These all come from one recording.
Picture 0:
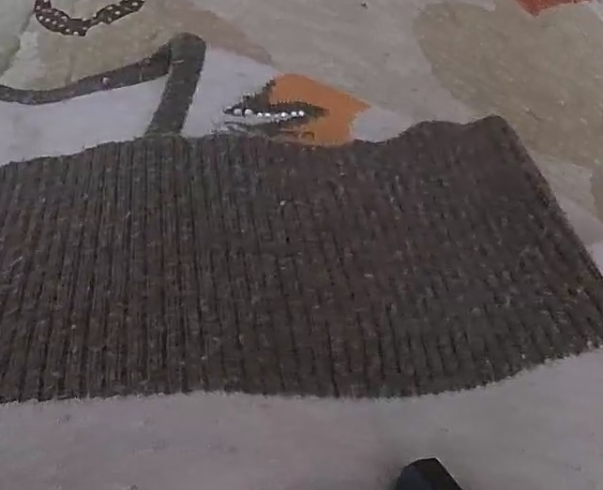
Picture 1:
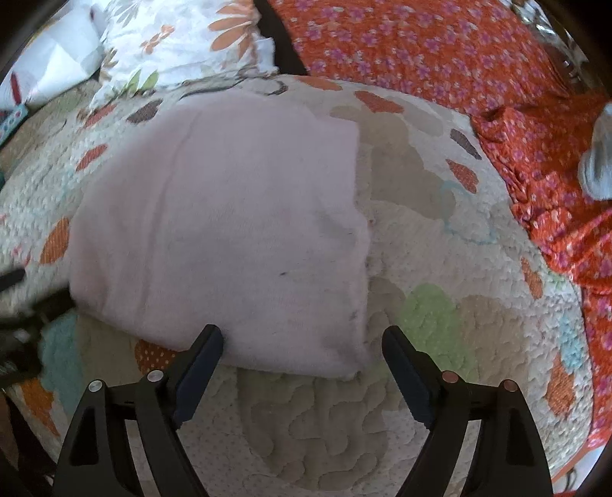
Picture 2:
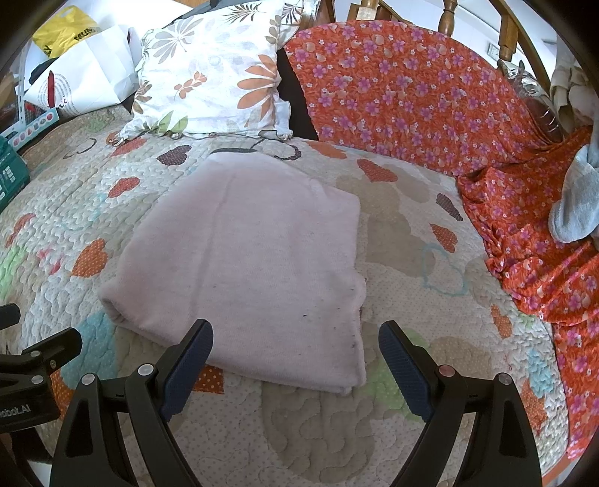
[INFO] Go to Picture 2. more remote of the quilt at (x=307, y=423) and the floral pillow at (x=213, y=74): The floral pillow.
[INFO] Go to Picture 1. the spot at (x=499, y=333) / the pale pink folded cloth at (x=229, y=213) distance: 0.24 m.
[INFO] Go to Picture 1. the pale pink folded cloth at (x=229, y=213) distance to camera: 0.13 m.
